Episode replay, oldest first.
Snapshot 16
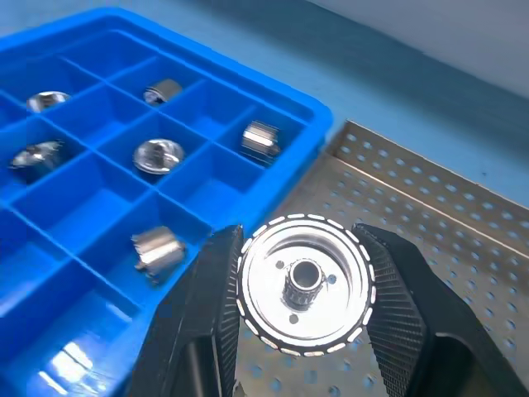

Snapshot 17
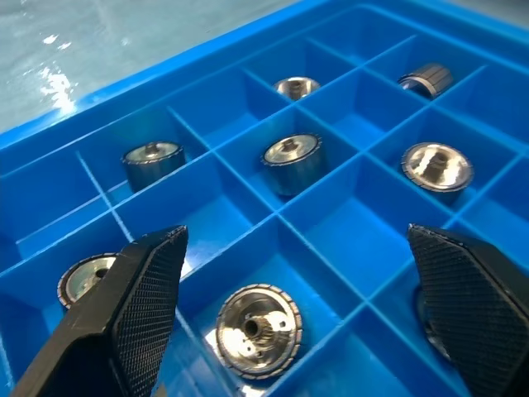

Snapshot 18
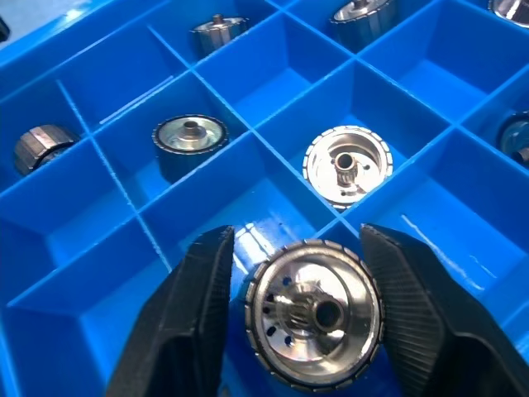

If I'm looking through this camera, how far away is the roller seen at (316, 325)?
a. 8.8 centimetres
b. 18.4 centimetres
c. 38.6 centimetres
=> a
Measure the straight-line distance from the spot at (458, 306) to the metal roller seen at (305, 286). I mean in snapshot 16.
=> 3.2 centimetres
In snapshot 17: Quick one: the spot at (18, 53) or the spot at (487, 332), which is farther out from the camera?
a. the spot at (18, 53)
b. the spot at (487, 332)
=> a
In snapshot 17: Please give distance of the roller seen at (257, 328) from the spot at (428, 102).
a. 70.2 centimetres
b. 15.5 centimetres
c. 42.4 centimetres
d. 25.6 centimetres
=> b
